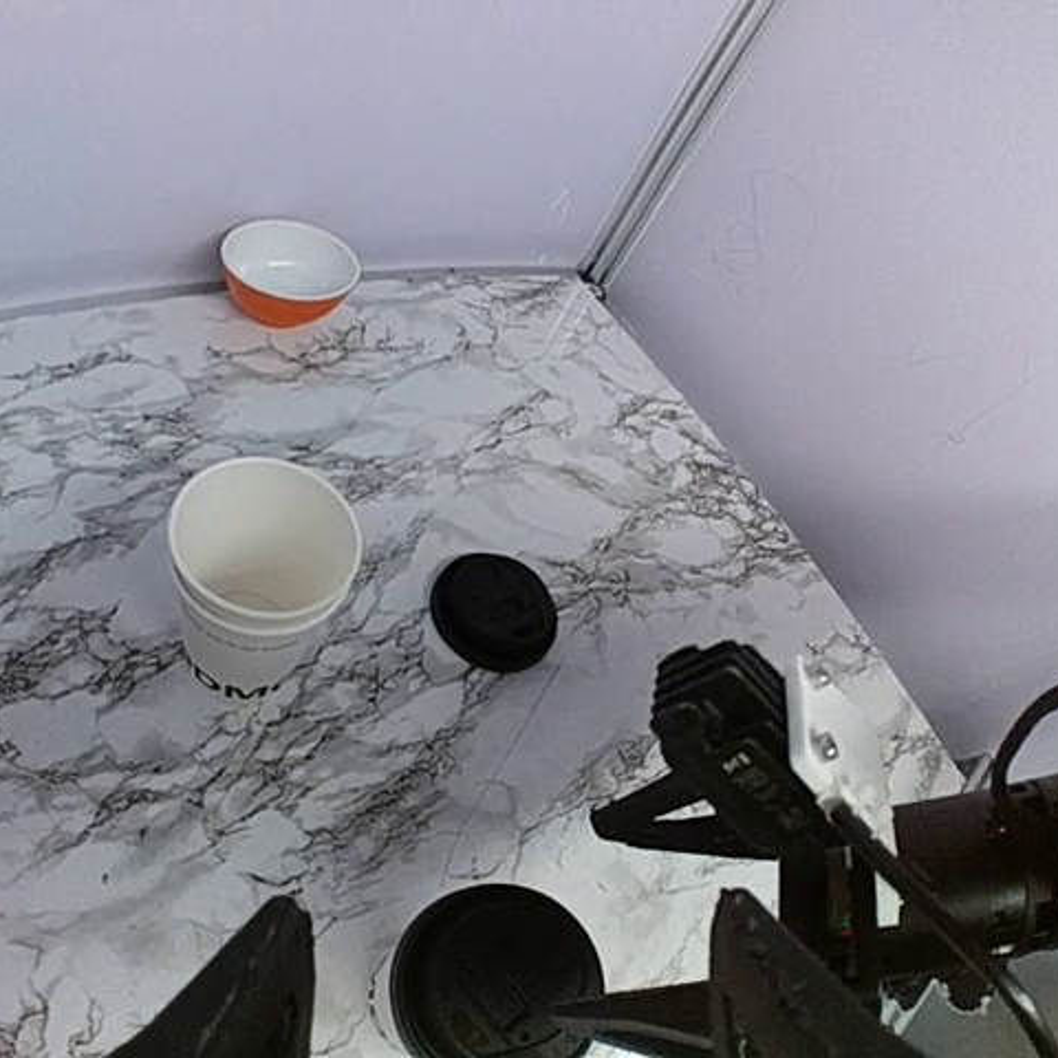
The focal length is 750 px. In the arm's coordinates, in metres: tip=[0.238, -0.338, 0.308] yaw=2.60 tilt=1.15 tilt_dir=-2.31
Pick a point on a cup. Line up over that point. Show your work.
Cup: pixel (261, 534)
Spot straight below the gripper: (268, 1004)
Gap right in the picture ~ -0.044 m
Gap up in the picture ~ 0.211 m
Picture right, in the arm's axes = (cos(yaw), sin(yaw)) = (cos(2.60), sin(2.60)) = (-0.857, 0.516)
Picture up, in the arm's axes = (-sin(yaw), cos(yaw)) = (-0.516, -0.857)
Move = gap right * picture right + gap up * picture up = -0.044 * (-0.857, 0.516) + 0.211 * (-0.516, -0.857) = (-0.071, -0.204) m
Target = tip + move = (0.238, -0.338) + (-0.071, -0.204) = (0.167, -0.542) m
Distance to move = sqrt((-0.071)**2 + (-0.204)**2) = 0.216 m
Lined up before the move (within 0.02 m)? 0.216 >= 0.02, so no
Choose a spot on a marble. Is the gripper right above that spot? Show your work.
Marble: pixel (36, 825)
Spot straight below the gripper: (268, 1004)
Gap right in the picture ~ -0.130 m
Gap up in the picture ~ 0.067 m
Picture right, in the arm's axes = (cos(yaw), sin(yaw)) = (cos(2.60), sin(2.60)) = (-0.857, 0.516)
Picture up, in the arm's axes = (-sin(yaw), cos(yaw)) = (-0.516, -0.857)
Move = gap right * picture right + gap up * picture up = -0.130 * (-0.857, 0.516) + 0.067 * (-0.516, -0.857) = (0.077, -0.124) m
Target = tip + move = (0.238, -0.338) + (0.077, -0.124) = (0.315, -0.462) m
Distance to move = sqrt(0.077**2 + (-0.124)**2) = 0.146 m
Lined up (within 0.02 m)? 0.146 >= 0.02, so no
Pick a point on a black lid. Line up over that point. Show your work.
Black lid: pixel (492, 607)
Spot straight below the gripper: (268, 1004)
Gap right in the picture ~ 0.110 m
Gap up in the picture ~ 0.255 m
Picture right, in the arm's axes = (cos(yaw), sin(yaw)) = (cos(2.60), sin(2.60)) = (-0.857, 0.516)
Picture up, in the arm's axes = (-sin(yaw), cos(yaw)) = (-0.516, -0.857)
Move = gap right * picture right + gap up * picture up = 0.110 * (-0.857, 0.516) + 0.255 * (-0.516, -0.857) = (-0.226, -0.162) m
Target = tip + move = (0.238, -0.338) + (-0.226, -0.162) = (0.012, -0.500) m
Distance to move = sqrt((-0.226)**2 + (-0.162)**2) = 0.278 m
Lined up before the move (within 0.02 m)? 0.278 >= 0.02, so no
